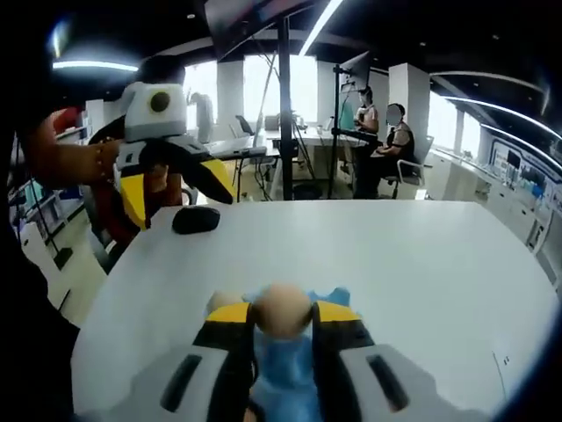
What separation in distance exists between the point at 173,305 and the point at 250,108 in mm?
4152

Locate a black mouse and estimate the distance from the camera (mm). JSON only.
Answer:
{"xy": [196, 220], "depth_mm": 314}

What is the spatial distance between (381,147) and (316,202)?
1811 millimetres

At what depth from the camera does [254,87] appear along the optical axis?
3.255 m

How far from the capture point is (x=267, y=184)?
6.867 feet

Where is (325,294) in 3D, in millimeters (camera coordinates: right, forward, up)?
(50, 205, -94)

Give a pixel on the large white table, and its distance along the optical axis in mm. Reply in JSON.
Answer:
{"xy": [395, 264], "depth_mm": 241}

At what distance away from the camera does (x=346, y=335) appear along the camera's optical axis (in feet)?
0.219

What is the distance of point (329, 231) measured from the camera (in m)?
0.321

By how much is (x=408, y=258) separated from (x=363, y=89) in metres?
1.350

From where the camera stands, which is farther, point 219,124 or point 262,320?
point 219,124

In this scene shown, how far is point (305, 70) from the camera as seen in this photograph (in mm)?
3108

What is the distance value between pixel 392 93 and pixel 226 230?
14.645 ft

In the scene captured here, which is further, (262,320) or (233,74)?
(233,74)

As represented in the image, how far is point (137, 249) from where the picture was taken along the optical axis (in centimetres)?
25.9

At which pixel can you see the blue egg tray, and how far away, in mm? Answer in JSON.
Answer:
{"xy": [290, 374], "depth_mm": 103}

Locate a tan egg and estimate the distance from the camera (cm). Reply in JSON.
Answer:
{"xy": [283, 308], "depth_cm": 10.1}

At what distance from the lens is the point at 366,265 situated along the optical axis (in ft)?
0.803

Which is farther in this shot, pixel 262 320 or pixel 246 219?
pixel 246 219

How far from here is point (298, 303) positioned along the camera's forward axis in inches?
4.09

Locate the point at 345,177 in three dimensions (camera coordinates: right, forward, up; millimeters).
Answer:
(858, 2442, 546)
